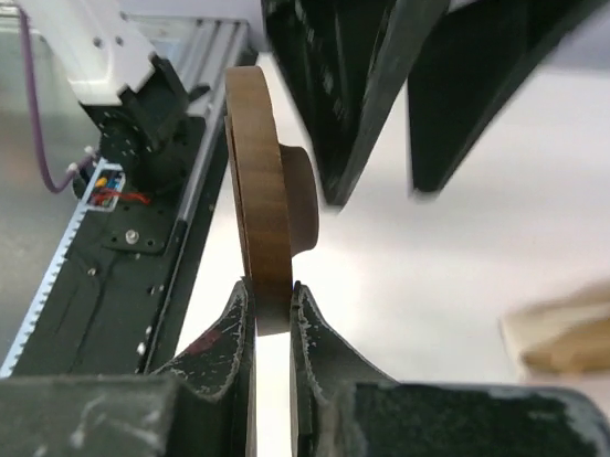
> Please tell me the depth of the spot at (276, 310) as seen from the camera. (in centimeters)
11.5 cm.
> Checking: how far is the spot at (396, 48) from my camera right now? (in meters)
0.126 m.
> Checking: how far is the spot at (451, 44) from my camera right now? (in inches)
7.0 in.
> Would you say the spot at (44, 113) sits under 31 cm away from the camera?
No.
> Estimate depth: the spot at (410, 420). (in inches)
1.3 in.
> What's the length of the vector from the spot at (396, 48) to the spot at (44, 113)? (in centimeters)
58.5 cm.
